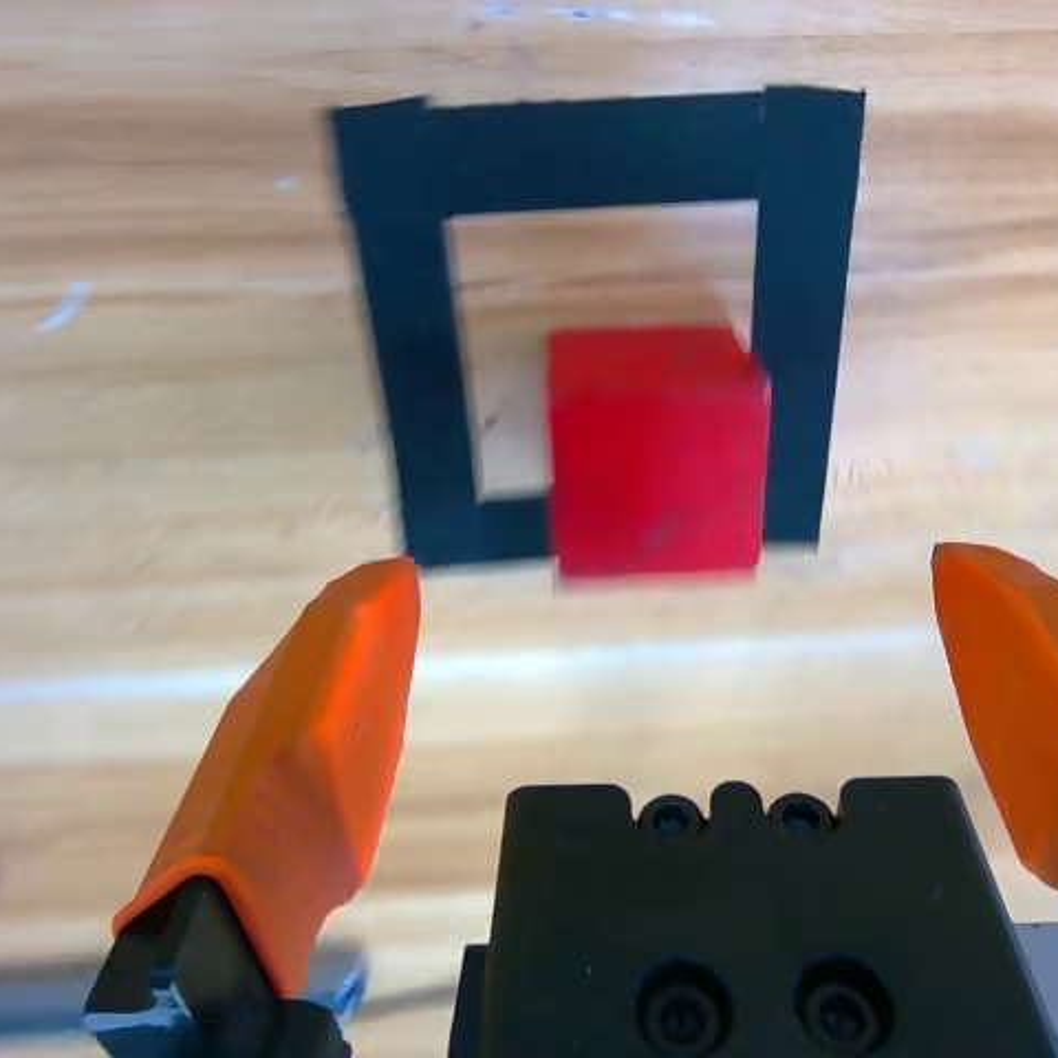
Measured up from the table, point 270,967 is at 12.8 cm.
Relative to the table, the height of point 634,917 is 14.0 cm.
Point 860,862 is 13.6 cm above the table.
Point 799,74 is 0.0 cm above the table.
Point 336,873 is 11.3 cm above the table.
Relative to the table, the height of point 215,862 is 12.6 cm.
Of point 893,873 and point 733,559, point 893,873 is higher.
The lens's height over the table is 18.3 cm.
